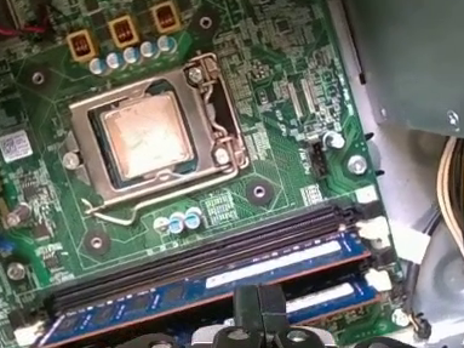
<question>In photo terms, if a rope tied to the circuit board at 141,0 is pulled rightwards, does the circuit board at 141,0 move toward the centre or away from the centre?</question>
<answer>Toward the centre</answer>
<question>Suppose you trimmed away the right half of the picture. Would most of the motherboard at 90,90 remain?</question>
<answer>Yes</answer>
